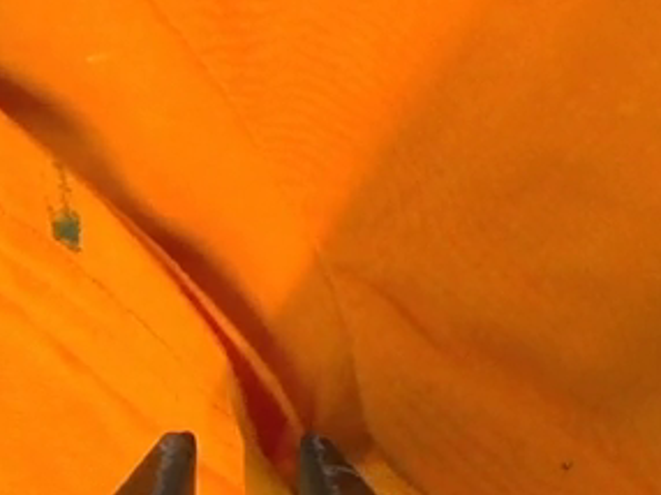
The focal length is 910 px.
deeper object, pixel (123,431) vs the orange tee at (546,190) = Pixel (123,431)
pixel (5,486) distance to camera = 0.191 metres
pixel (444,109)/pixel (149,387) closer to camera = Pixel (444,109)
